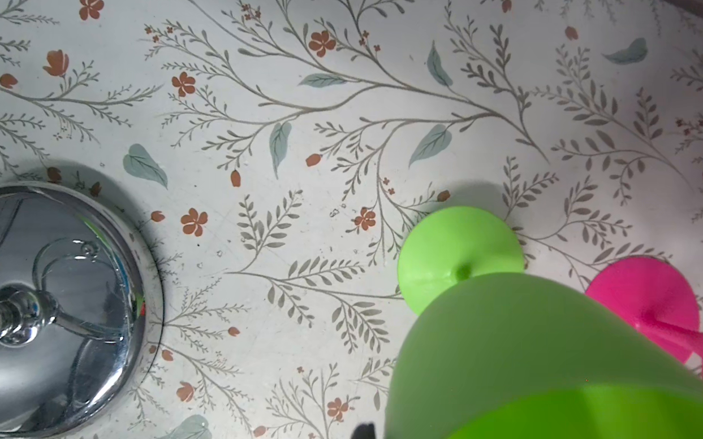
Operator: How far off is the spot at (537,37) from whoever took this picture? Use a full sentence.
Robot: The estimated depth of the spot at (537,37) from the camera is 0.232 meters.
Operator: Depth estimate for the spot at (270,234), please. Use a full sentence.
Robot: The camera's distance to the spot at (270,234) comes out to 0.246 meters.
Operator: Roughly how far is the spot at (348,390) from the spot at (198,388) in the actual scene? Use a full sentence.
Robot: Measured point to point, the spot at (348,390) and the spot at (198,388) are 0.094 meters apart.
